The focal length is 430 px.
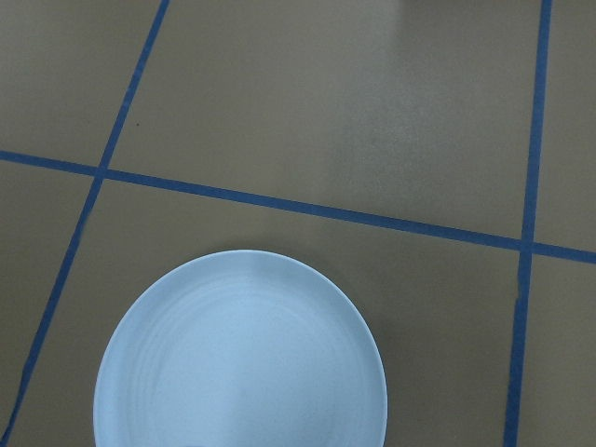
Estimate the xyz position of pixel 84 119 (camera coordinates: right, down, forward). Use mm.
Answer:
(-224, -107, 448)

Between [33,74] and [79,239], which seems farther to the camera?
[33,74]

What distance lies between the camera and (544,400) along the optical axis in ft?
1.10

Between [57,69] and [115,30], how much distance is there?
7.6 centimetres

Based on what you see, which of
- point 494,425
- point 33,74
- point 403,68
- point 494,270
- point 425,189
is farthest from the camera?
point 33,74

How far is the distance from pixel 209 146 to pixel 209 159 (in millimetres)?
14

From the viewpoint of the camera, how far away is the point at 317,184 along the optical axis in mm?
404

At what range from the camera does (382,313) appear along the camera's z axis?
0.37 m

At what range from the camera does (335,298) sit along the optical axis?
1.155ft

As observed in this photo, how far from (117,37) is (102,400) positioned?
0.37 m

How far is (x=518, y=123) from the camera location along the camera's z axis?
1.313 feet

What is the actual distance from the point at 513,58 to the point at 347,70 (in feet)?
0.53

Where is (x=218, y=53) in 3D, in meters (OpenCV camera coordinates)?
(-0.085, -0.178, 0.455)

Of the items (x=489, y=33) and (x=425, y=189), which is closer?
(x=425, y=189)

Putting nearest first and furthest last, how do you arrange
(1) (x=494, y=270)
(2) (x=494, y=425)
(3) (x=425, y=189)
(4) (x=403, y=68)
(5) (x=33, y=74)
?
1. (2) (x=494, y=425)
2. (1) (x=494, y=270)
3. (3) (x=425, y=189)
4. (4) (x=403, y=68)
5. (5) (x=33, y=74)

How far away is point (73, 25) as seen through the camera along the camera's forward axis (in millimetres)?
485

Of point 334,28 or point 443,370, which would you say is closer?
point 443,370

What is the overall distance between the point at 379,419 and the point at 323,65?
0.33 m

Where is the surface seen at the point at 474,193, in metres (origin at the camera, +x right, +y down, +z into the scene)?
(0.157, -0.026, 0.386)

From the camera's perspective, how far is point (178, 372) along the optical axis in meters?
0.36

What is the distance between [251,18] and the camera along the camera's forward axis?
46.3cm

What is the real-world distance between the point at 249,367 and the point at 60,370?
0.17 metres

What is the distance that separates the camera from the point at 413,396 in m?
0.35
